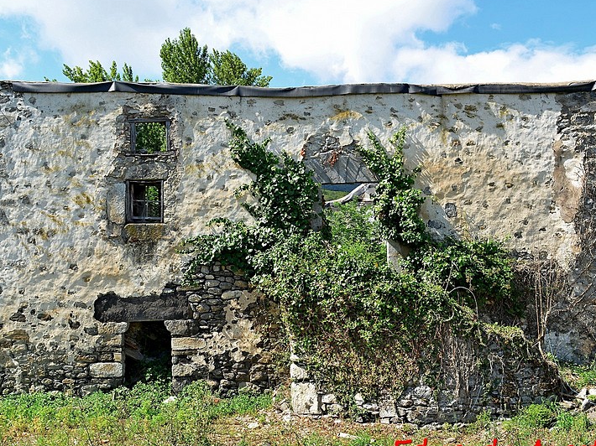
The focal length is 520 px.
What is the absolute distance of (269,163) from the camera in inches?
350

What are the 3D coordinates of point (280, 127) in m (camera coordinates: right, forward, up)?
(-0.30, 9.09, 1.67)

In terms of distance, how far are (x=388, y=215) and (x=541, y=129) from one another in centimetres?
314

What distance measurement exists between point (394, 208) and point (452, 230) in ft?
3.86

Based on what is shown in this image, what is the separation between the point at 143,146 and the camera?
18143 millimetres

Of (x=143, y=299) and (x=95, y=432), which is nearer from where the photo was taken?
(x=95, y=432)

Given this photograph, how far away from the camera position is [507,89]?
29.9 feet

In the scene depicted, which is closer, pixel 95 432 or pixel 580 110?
pixel 95 432

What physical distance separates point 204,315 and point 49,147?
3.93 metres

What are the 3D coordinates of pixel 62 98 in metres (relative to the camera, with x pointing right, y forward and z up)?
(-4.06, 8.92, 2.15)

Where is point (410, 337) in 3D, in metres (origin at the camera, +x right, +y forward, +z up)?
(1.58, 7.29, -1.61)

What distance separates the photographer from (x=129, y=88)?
29.2 feet

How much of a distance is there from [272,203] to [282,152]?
94 cm

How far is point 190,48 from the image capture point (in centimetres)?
2070

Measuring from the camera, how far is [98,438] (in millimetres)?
6751

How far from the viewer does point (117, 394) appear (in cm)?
850

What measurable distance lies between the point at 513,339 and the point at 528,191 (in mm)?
2956

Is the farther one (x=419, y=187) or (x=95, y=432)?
(x=419, y=187)

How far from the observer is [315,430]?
703cm

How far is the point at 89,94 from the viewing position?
29.3 ft

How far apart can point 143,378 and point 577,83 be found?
908 cm
